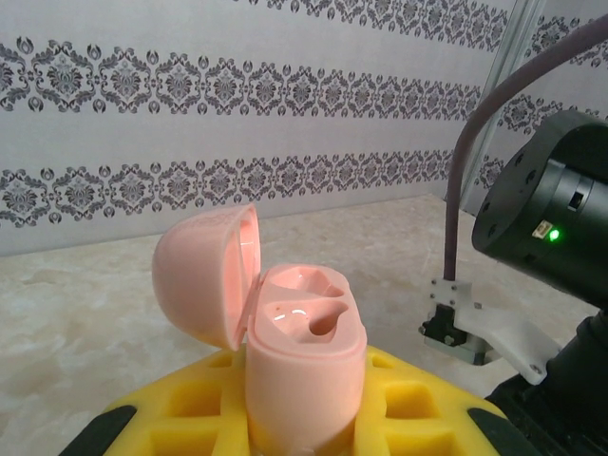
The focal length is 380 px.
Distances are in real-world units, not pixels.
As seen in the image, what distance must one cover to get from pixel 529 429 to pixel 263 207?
1.589 feet

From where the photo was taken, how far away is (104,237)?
492mm

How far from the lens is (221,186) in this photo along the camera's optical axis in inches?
21.62

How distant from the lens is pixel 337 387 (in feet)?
0.19

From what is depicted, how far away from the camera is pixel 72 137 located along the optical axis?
418 millimetres

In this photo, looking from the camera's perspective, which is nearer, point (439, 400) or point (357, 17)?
point (439, 400)

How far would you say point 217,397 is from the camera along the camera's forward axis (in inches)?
2.76

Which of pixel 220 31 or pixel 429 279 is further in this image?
pixel 429 279

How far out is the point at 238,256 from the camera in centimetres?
7.4

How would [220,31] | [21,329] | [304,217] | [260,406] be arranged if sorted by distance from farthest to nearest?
[304,217] > [220,31] > [21,329] > [260,406]

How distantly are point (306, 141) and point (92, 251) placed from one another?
34.2 centimetres

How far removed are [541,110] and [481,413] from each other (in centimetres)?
82.3

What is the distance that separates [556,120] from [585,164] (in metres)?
0.03

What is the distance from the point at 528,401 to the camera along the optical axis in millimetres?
182

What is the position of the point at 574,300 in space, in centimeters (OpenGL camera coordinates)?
(40.4, -10.1, -53.9)

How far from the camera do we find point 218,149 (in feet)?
1.70

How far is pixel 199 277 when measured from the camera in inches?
2.41

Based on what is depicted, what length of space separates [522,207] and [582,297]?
2.04 inches

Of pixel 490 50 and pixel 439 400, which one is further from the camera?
pixel 490 50

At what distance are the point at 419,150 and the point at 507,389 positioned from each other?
630mm

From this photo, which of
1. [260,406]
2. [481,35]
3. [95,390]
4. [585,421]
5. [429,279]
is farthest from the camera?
[481,35]

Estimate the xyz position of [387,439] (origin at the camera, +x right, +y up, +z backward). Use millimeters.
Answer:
(14, -32, -57)

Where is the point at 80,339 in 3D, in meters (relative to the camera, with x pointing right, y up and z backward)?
(-0.204, -0.102, -0.348)
